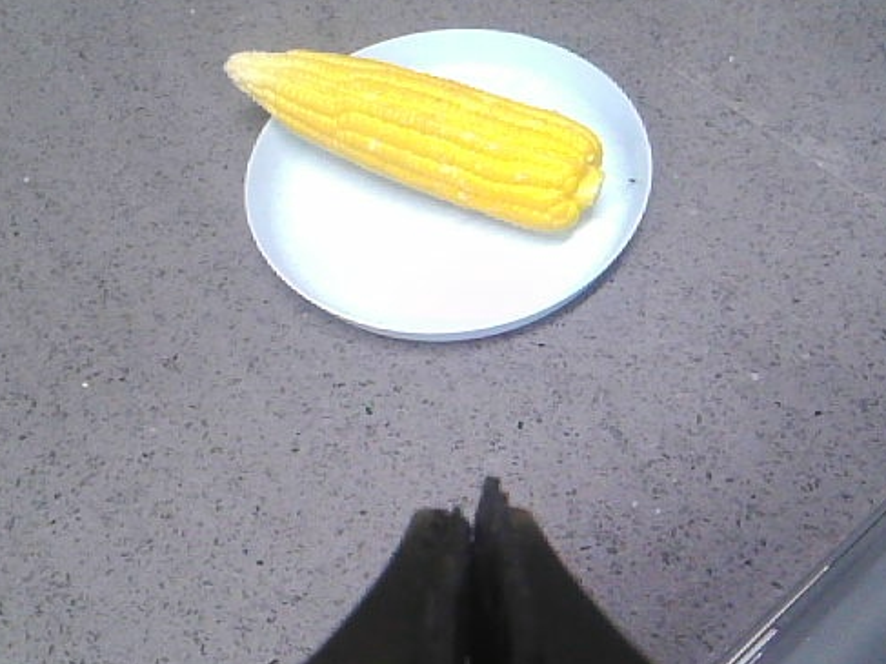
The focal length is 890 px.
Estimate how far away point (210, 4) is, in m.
0.508
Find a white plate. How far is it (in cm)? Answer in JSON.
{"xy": [404, 264], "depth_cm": 39.4}
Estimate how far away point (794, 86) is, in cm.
44.0
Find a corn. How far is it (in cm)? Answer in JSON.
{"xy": [501, 157], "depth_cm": 36.8}
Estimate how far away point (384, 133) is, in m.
0.384
